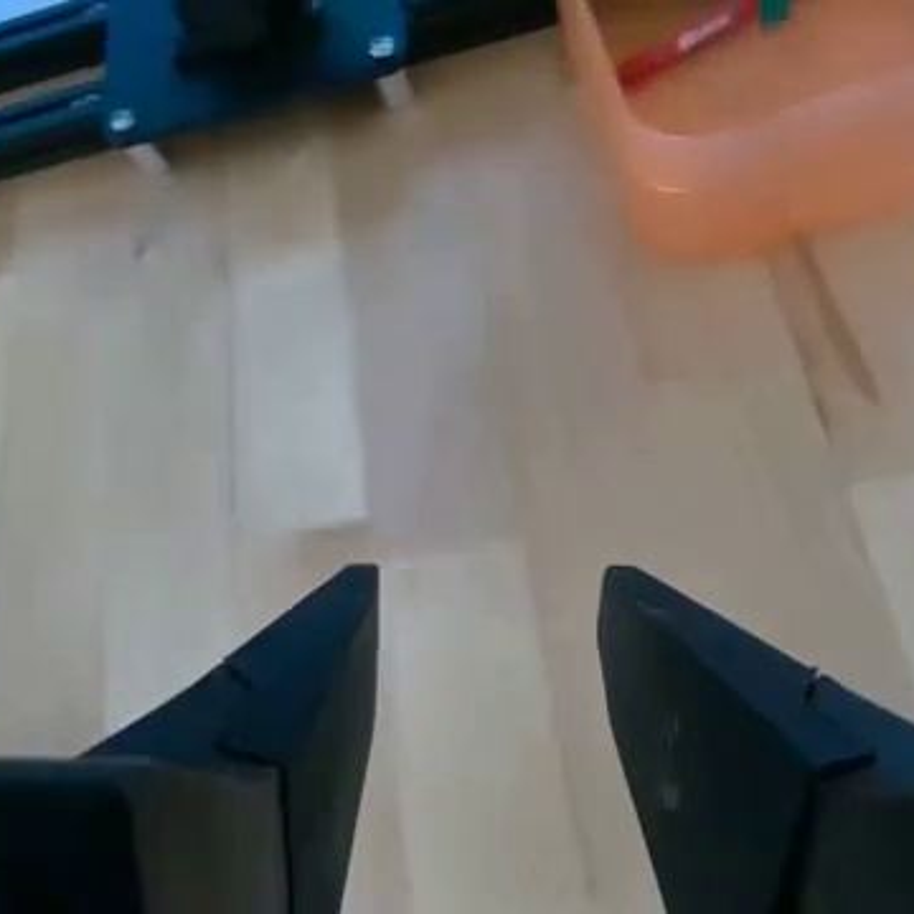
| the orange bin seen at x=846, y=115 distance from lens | 21.2cm |
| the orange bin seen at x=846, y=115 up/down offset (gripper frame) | up: 6.8cm |
